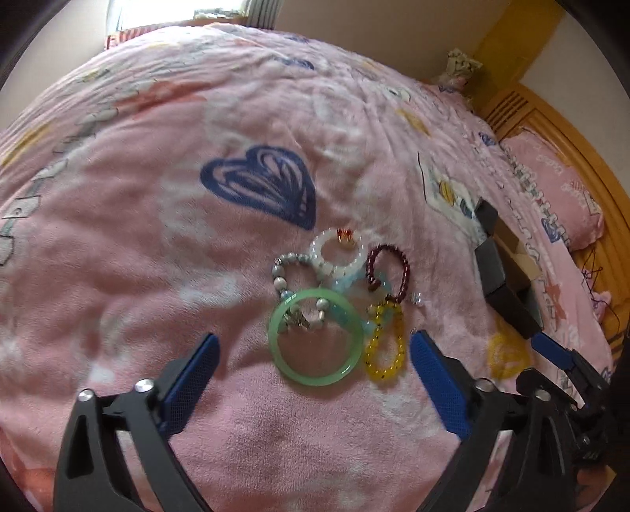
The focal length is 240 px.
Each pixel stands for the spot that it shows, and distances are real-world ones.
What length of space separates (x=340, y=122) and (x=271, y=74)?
0.236 meters

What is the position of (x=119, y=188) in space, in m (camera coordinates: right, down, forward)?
(-0.188, -0.080, 0.169)

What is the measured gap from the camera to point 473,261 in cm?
29.8

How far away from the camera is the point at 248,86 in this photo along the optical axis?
33.7 cm

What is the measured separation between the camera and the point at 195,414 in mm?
123

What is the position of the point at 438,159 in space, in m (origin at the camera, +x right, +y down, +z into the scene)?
(0.272, -0.243, 0.437)

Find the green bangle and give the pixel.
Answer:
(315, 336)

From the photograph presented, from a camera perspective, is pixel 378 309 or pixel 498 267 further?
pixel 498 267

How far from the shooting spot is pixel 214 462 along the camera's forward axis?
10.8 cm

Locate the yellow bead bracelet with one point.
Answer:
(385, 342)

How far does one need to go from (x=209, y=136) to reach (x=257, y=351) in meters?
0.245

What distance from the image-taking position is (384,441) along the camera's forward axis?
0.485ft

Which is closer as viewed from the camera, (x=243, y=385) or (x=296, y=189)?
(x=243, y=385)

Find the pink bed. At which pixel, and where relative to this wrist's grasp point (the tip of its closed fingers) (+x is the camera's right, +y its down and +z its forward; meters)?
(118,220), offset (-0.172, -0.080, 0.028)

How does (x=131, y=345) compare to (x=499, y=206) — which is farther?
(x=499, y=206)

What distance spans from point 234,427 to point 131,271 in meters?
0.137

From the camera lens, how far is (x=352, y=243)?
0.241 m

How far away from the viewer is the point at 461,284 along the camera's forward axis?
0.263m

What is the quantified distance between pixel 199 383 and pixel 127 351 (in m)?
0.091

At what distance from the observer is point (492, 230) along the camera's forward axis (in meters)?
0.297
